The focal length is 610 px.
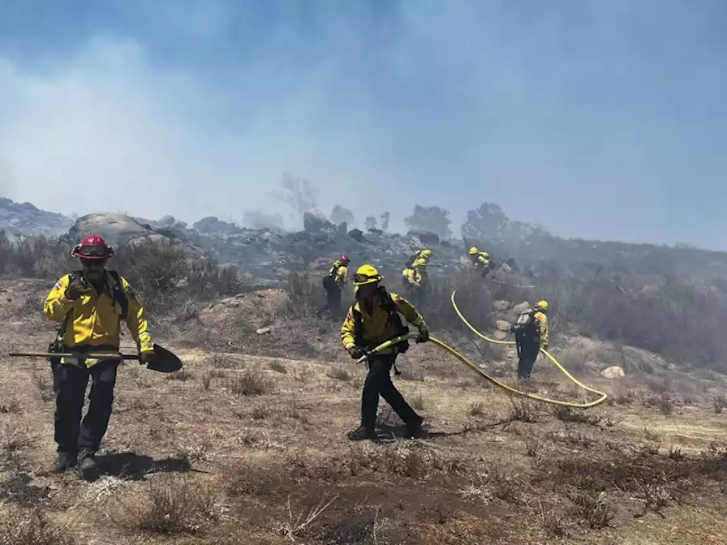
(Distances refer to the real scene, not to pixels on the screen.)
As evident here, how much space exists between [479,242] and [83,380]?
1222 inches

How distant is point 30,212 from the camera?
171 ft

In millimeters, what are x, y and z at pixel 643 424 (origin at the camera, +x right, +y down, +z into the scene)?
(3463, 1891, 7889)

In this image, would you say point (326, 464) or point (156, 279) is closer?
point (326, 464)

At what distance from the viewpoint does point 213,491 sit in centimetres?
451

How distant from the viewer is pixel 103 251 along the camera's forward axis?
4746 millimetres

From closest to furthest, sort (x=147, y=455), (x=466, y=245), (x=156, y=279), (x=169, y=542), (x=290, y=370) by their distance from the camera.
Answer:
(x=169, y=542), (x=147, y=455), (x=290, y=370), (x=156, y=279), (x=466, y=245)

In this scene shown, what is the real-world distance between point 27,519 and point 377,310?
11.9 ft

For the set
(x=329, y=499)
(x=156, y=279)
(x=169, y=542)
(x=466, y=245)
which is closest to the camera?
(x=169, y=542)

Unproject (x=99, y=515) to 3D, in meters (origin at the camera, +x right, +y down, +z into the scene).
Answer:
(-1.76, 1.62, 3.96)

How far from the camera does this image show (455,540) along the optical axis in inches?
156

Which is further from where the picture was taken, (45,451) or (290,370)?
(290,370)

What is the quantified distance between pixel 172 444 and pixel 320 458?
144 centimetres

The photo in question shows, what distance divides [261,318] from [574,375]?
25.9 feet

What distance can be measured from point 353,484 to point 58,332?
8.94ft

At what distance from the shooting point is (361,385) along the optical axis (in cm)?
985

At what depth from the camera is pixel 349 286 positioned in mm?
17722

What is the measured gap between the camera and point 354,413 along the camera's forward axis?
25.3 ft

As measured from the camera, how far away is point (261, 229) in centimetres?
4149

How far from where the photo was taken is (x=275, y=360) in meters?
12.2

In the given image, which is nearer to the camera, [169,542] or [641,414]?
[169,542]

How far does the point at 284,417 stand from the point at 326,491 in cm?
250

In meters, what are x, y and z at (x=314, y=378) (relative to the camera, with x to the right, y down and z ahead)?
(-0.83, 1.76, 10.15)
